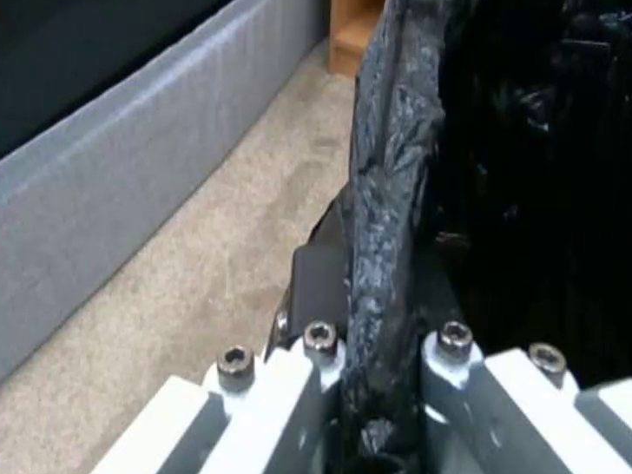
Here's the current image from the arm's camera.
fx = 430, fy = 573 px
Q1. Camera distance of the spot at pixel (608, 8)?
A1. 15.7 cm

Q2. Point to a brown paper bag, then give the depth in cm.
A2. The camera can't see the brown paper bag from here.

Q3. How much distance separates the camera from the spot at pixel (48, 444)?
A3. 48.4 cm

